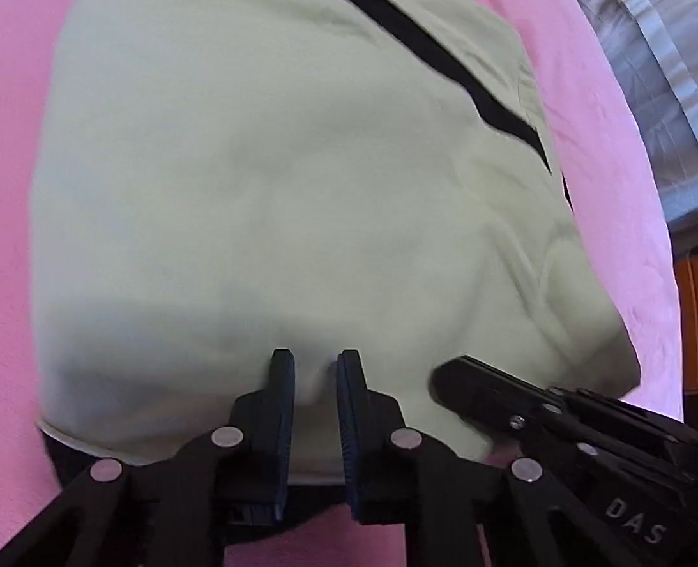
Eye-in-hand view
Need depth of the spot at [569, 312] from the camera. Roughly 18.5 cm.
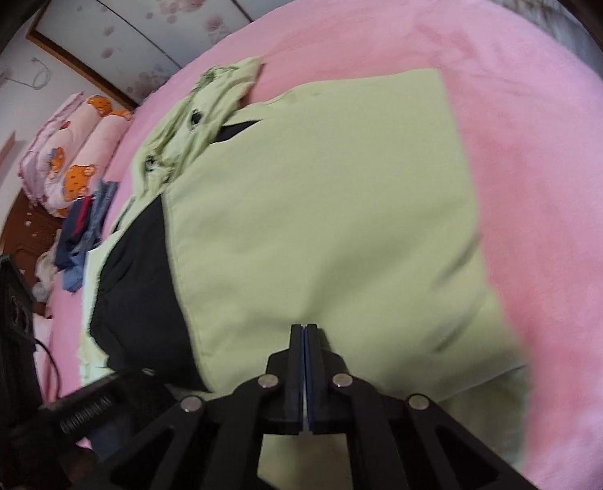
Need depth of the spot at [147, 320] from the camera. Roughly 19.6 cm.
